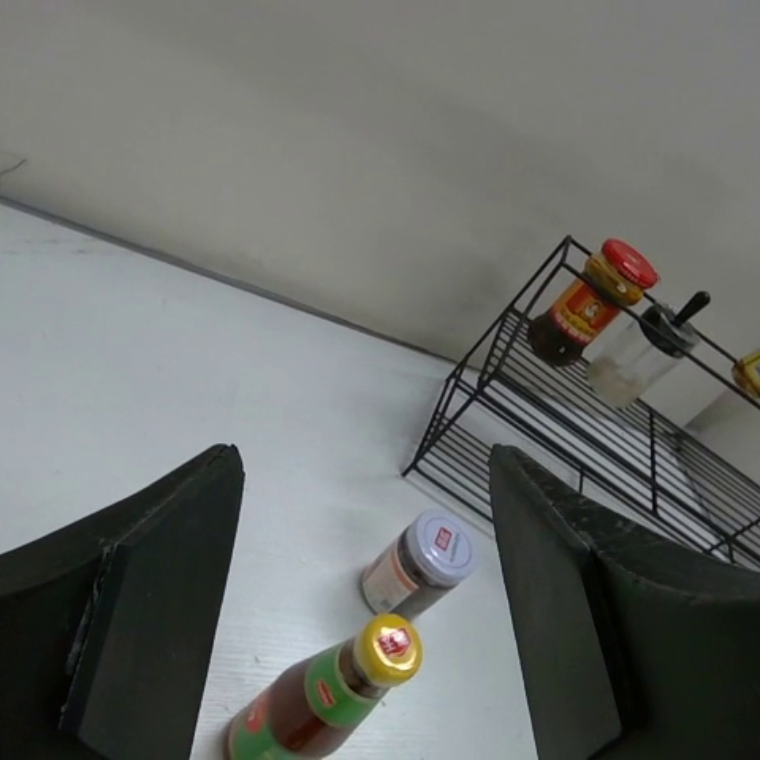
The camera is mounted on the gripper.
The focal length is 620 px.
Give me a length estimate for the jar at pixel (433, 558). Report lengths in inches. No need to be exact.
4 in
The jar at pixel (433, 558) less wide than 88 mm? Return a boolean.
True
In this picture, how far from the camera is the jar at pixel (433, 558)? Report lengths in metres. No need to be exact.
0.48 m
